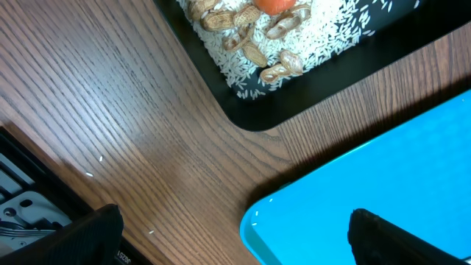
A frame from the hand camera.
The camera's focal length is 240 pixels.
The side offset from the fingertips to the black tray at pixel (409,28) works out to 0.126 metres right.
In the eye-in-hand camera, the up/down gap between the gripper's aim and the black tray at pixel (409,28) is 0.065 metres up.
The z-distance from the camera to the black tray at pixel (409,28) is 0.172 metres.
